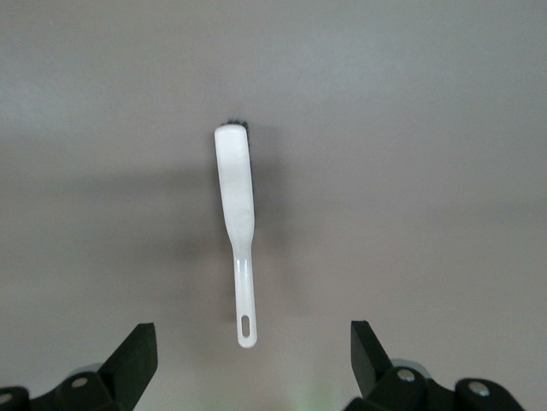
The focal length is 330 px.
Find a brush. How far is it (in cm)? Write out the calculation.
Position in the image: (237, 214)
Endpoints: (229, 123), (254, 345)
Apparent span = √((254 - 229)² + (345 - 123)²) = 223 px
Physical span ≈ 28.8 cm
Distance = focal length × physical span / apparent span = 330 × 28.8 / 223 = 42.6 cm
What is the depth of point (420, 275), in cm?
48.1
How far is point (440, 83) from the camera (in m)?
0.41
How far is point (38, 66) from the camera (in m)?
0.40
